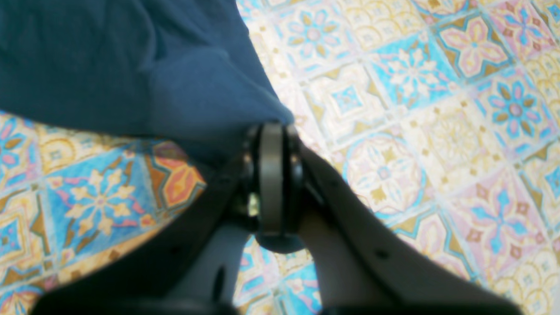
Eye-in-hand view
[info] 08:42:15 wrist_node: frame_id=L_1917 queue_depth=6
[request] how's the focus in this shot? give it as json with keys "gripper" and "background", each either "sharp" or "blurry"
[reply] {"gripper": "blurry", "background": "sharp"}
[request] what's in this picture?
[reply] a dark gripper reaches over a piece of dark blue fabric lying on a surface with a colorful floral tile pattern.
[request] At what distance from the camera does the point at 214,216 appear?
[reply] Roughly 69 mm.
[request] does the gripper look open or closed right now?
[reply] the dark fingers look closed, with their tips right together.
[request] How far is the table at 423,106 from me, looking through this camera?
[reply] Roughly 291 mm.
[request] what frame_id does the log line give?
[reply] the frame_id is L_1917.
